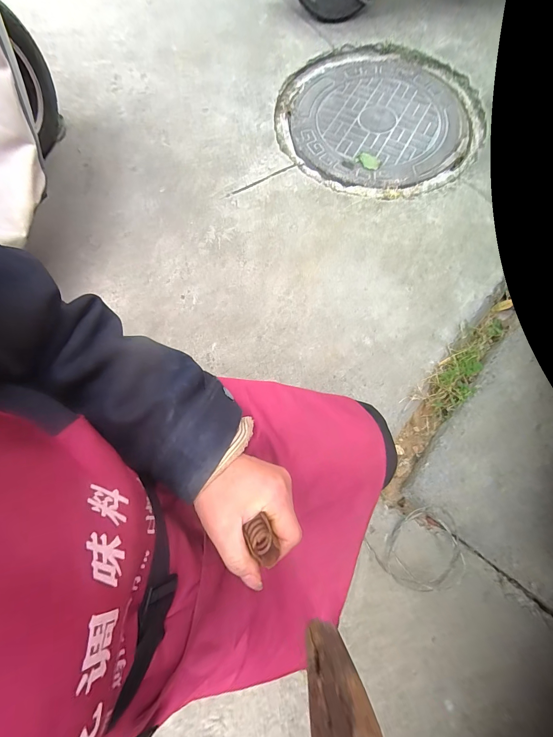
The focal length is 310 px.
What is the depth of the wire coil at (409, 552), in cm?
64.9
